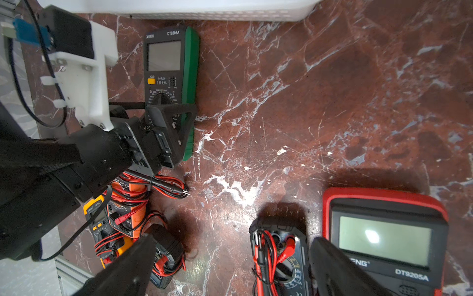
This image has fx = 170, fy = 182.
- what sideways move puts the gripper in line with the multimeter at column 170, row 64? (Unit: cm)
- 8.4 centimeters to the left.
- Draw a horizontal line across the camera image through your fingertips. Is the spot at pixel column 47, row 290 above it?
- No.
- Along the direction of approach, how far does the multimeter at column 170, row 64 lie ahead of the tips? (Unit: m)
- 0.188 meters.
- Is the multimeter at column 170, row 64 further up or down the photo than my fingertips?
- Up.
